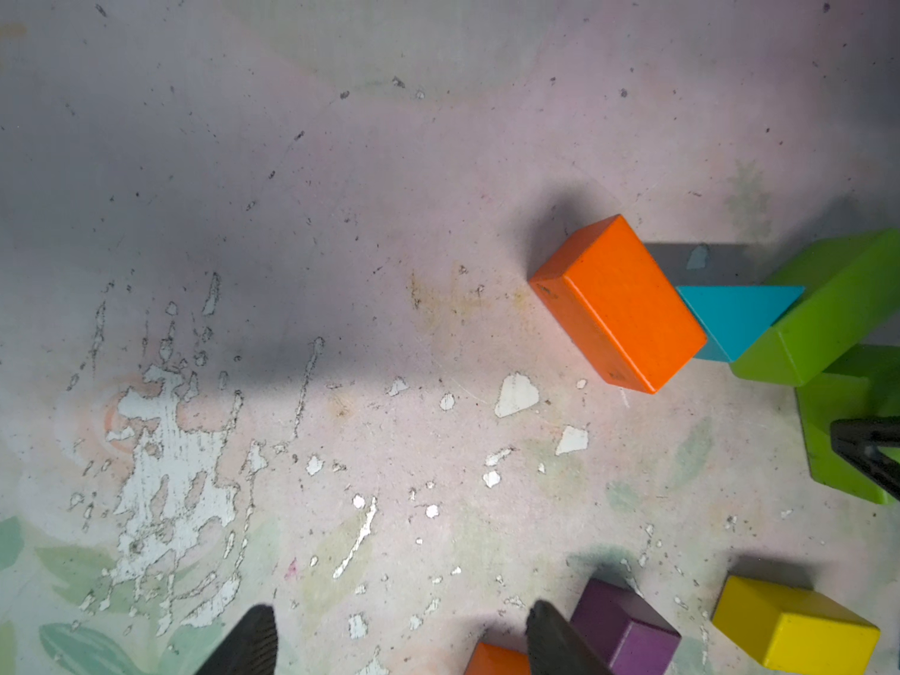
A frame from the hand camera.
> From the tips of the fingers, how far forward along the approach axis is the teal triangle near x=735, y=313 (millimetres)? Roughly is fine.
About 83 millimeters
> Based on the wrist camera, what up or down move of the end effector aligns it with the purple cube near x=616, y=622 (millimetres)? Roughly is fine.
Down: 84 millimeters
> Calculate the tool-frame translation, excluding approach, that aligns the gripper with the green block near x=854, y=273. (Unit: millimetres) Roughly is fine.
Right: 175 millimeters / up: 50 millimeters
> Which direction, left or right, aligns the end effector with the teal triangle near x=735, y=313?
Right
